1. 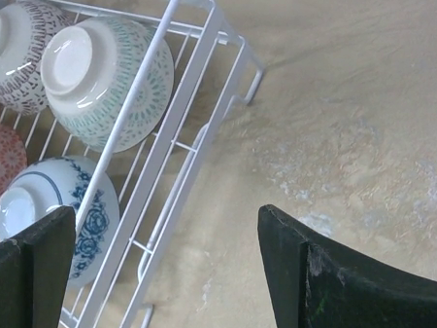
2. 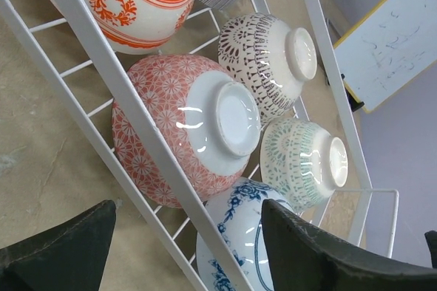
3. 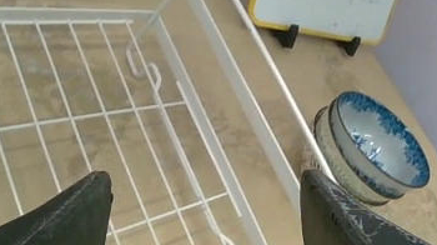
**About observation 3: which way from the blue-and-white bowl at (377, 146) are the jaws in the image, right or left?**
left

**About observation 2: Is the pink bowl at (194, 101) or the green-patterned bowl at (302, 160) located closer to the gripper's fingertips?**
pink bowl

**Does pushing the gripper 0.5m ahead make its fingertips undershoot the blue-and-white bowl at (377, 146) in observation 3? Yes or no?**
No.

